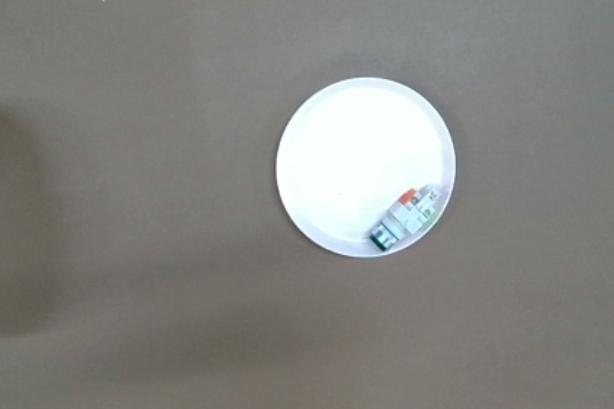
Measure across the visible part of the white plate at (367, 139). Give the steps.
Actual size ≈ 18.5 cm
Edge pixels: (366, 78), (366, 257)
Size in pixels = 257 - 78 = 179 px
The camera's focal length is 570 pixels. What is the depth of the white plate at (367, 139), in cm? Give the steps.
Depth = focal length * actual size / size in pixels = 570 * 18.5 / 179 = 58.9 cm
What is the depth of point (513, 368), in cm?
63.5
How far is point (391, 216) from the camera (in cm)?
58.2
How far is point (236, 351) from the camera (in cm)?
63.8
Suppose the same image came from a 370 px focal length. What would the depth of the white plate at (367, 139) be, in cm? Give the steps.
Depth = focal length * actual size / size in pixels = 370 * 18.5 / 179 = 38.2 cm
